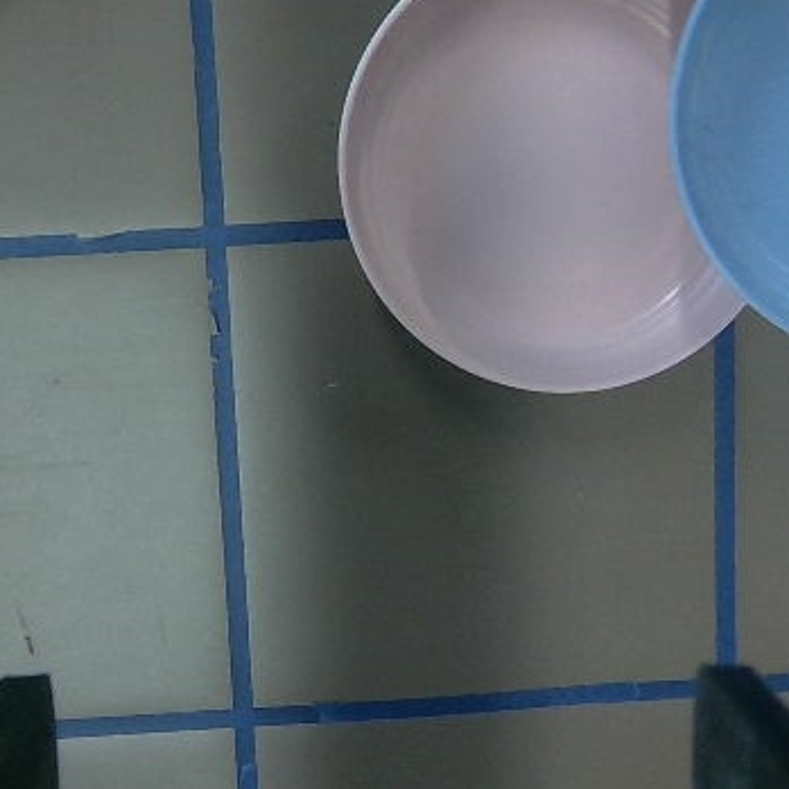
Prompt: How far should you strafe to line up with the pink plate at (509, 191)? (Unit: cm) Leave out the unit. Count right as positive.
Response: 8.9

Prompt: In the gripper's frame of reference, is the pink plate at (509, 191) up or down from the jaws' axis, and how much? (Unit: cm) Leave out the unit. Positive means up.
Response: 7.9

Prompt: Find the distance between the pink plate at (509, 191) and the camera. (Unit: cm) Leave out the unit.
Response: 48.7

